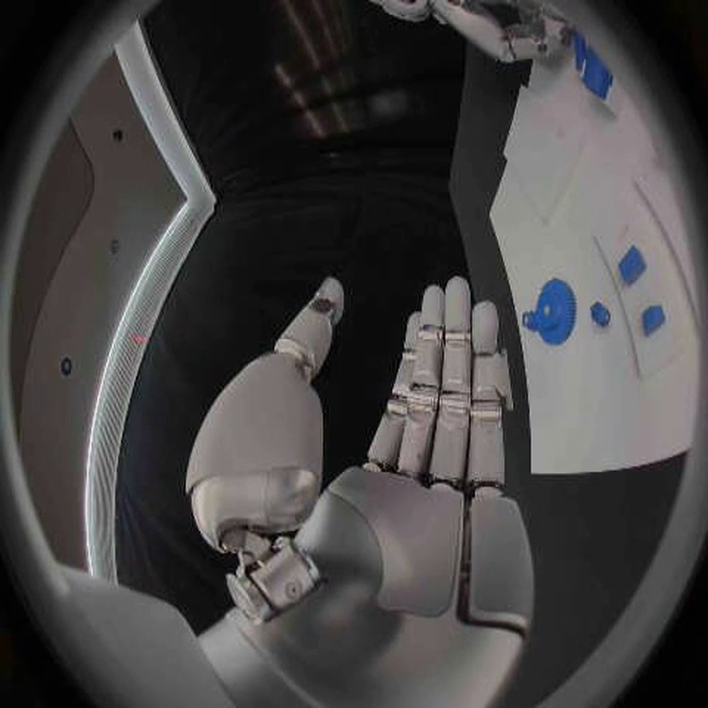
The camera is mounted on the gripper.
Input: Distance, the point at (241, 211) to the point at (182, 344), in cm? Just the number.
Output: 79.8
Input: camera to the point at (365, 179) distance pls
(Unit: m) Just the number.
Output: 0.978
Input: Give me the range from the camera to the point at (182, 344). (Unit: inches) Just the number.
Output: 32.7
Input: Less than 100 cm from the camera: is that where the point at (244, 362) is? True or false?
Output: true
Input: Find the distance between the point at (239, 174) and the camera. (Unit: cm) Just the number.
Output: 109.9
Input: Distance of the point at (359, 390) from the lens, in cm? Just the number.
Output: 65.0
